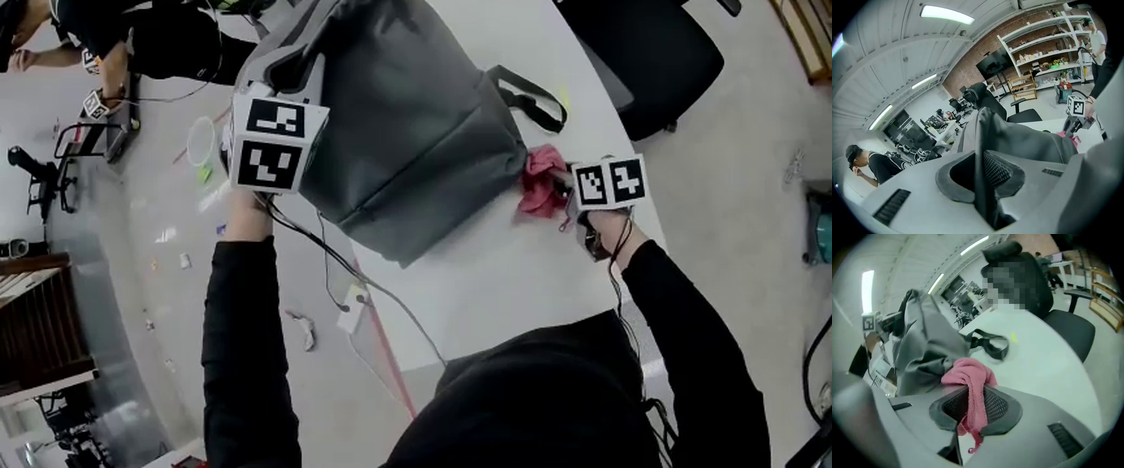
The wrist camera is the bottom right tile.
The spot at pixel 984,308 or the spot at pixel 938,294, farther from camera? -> spot at pixel 938,294
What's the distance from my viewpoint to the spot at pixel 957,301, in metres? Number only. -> 4.22
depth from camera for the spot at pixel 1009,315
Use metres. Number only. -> 0.23
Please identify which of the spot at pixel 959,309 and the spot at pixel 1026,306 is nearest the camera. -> spot at pixel 1026,306
